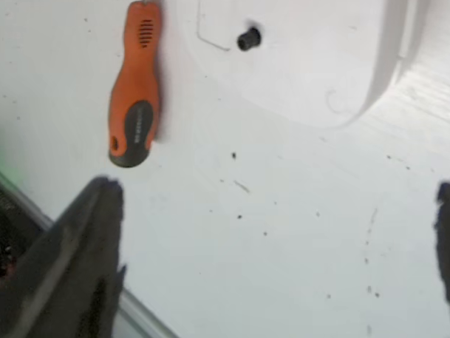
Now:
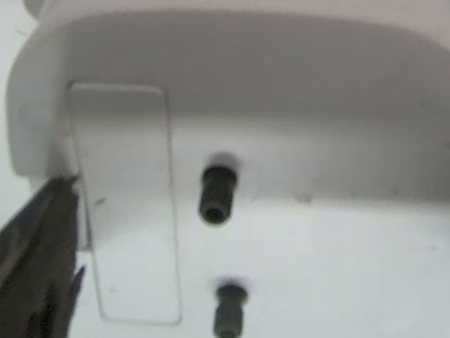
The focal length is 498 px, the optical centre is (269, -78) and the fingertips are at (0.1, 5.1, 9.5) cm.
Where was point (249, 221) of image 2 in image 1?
out of view
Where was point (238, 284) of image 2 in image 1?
[257, 28]
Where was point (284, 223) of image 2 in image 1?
out of view
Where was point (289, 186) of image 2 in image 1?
out of view
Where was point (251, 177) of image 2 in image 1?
out of view
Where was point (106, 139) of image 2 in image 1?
out of view
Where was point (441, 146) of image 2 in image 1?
out of view
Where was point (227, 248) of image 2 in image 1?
out of view
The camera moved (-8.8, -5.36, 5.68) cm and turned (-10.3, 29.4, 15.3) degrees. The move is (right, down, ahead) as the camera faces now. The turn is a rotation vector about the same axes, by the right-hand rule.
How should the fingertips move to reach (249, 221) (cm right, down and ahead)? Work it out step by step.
Same point in image 1: out of view, so can't triangulate
Depth ~ 9.0 cm
Right of the camera ~ -0.4 cm
Down from the camera ~ 5.1 cm
Offset = (right, down, depth) - fingertips = (-0.4, 5.1, 9.0) - (0.1, 5.1, 9.5) = (-0.5, 0.0, -0.5) cm
Between the fingers? yes
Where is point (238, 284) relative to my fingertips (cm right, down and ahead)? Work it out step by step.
Same point in image 1: (257, 28)
Lens distortion: small
Corrected for the turn = (257, 28) rotated by (10.3, -29.4, -15.3) degrees = (1, -19)
Disparity in y = -19 - 284 = -303 px
Pixels from centre = -19 - (-78) = 59 px
Depth = (focal length * move down - pixels from centre * move ahead) / disparity = (498 * (-5.36) - 59 * 5.68) / (-303) = (-2669.28 - 335.12) / (-303) = -3004.4 / (-303) = 9.9 cm
Right of the camera ~ -0.6 cm
Down from the camera ~ 6.7 cm
Offset = (right, down, depth) - fingertips = (-0.6, 6.7, 9.9) - (0.1, 5.1, 9.5) = (-0.7, 1.6, 0.4) cm
Between the fingers? maybe
